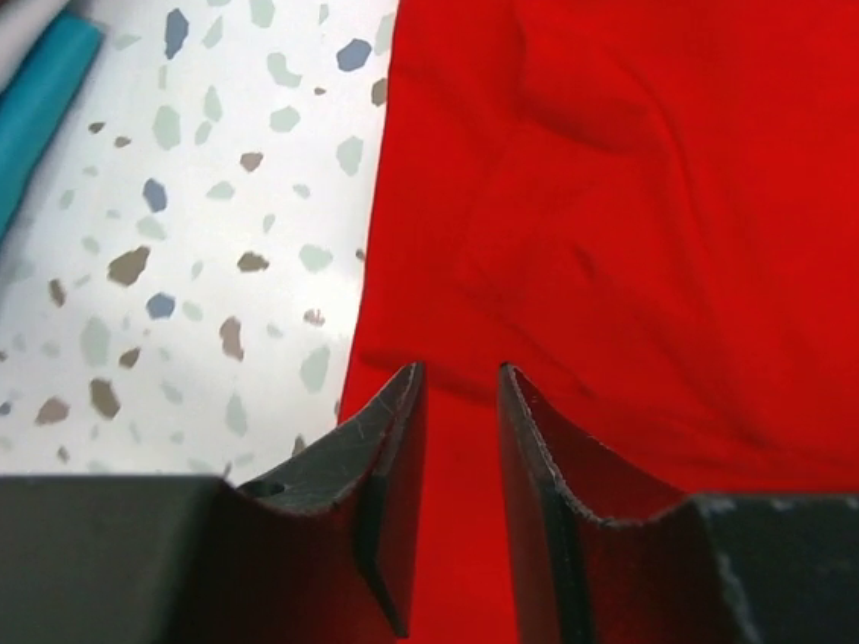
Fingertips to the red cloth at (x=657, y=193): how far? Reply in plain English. About 10.7 centimetres from the red cloth at (x=657, y=193).
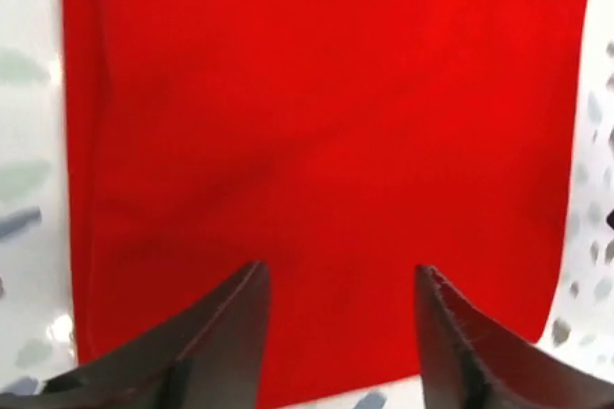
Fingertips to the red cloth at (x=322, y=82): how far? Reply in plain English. About 9.0 centimetres from the red cloth at (x=322, y=82).
